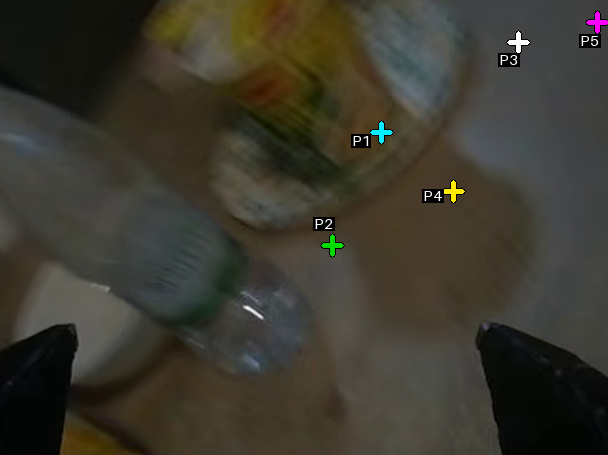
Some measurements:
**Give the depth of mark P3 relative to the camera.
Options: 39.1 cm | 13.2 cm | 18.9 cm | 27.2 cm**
39.1 cm

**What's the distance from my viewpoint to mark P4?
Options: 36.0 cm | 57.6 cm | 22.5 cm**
36.0 cm

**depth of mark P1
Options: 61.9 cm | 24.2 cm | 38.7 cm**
38.7 cm

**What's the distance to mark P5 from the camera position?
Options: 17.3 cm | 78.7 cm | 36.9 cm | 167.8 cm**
36.9 cm

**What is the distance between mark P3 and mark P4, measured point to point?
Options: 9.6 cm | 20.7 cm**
9.6 cm

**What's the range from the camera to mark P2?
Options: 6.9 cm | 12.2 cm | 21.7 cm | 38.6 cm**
38.6 cm

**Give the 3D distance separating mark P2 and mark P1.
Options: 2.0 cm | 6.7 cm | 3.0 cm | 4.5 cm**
6.7 cm

